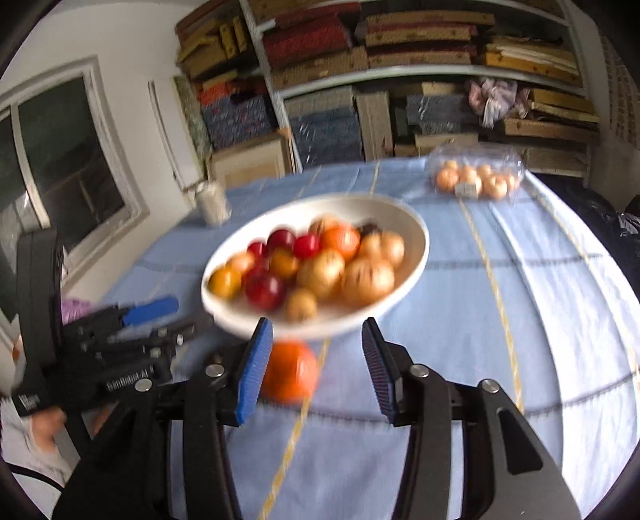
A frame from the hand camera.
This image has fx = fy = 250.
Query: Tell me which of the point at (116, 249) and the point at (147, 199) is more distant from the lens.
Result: The farther one is the point at (147, 199).
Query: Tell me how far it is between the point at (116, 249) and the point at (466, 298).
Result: 1.446 m
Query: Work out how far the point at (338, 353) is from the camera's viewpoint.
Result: 0.191 m.
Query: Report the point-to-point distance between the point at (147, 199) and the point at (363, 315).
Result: That's roughly 1.497 m.
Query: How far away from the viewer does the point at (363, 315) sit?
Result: Roughly 0.167 m from the viewpoint.
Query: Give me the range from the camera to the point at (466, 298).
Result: I'd say 0.195 m.
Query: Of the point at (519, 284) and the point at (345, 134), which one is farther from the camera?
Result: The point at (345, 134) is the farther one.
